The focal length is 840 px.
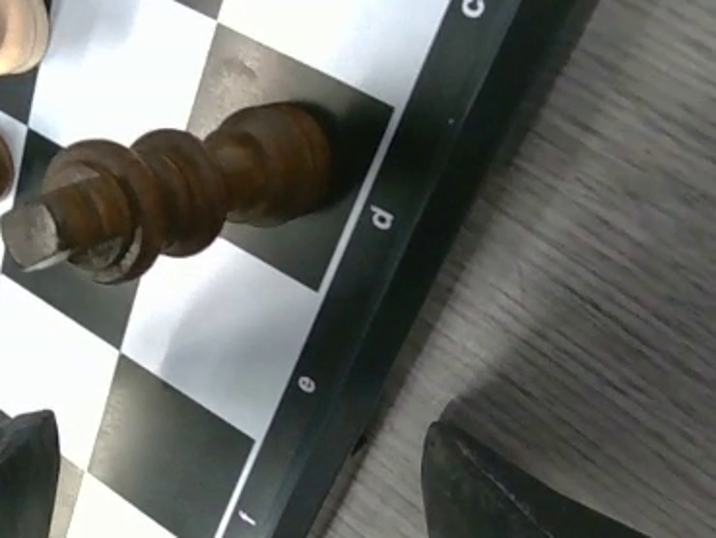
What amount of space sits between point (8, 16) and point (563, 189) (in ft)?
0.31

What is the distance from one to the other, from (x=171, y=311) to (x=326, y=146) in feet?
0.14

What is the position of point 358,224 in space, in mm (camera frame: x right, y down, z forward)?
(0, -7, 131)

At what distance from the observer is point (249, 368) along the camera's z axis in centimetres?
14.6

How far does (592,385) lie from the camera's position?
0.461 feet

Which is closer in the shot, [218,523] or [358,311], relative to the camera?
[358,311]

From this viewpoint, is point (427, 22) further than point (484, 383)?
No

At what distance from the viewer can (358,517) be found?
6.50 inches

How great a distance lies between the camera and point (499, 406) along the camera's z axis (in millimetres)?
148

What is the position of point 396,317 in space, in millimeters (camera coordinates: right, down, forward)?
(6, 8, 135)

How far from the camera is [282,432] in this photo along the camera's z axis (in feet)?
0.48

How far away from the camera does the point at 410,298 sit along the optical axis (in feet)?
0.44

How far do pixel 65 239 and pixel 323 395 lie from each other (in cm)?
6.4

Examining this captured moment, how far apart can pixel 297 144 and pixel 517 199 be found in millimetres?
38

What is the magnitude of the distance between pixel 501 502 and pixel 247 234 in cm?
6.1

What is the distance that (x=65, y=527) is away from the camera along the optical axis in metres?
0.18

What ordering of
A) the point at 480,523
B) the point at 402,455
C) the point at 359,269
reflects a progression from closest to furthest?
the point at 480,523, the point at 359,269, the point at 402,455

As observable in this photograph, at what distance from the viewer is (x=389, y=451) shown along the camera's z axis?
0.16 metres

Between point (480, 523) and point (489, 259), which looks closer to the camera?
point (480, 523)

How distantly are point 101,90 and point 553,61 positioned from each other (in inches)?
2.89

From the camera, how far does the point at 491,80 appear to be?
118 mm

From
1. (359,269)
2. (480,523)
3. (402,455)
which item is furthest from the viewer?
(402,455)

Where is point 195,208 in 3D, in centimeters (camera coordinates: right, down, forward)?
(-2.0, -0.7, 10.0)
